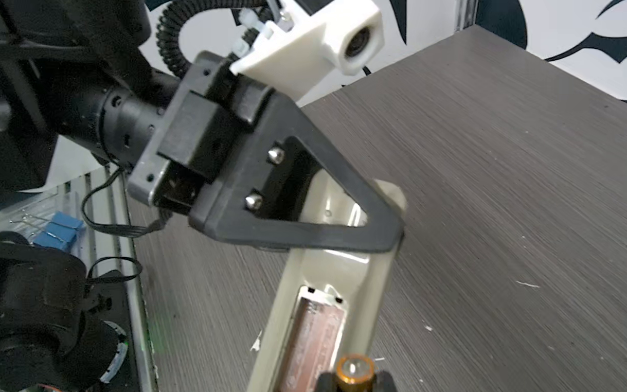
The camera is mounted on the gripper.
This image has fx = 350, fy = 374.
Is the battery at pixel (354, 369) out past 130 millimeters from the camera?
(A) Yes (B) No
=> (B) No
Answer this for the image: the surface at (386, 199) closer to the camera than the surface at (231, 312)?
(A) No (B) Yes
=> (B) Yes
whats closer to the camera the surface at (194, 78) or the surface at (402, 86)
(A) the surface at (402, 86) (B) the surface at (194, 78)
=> (B) the surface at (194, 78)
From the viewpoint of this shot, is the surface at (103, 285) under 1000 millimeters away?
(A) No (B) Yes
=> (B) Yes
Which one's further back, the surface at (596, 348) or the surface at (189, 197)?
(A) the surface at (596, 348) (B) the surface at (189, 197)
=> (A) the surface at (596, 348)
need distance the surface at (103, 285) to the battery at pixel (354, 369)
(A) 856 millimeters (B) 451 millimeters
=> (B) 451 millimeters
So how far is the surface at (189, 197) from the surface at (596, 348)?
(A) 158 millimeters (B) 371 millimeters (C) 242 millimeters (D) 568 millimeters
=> (B) 371 millimeters
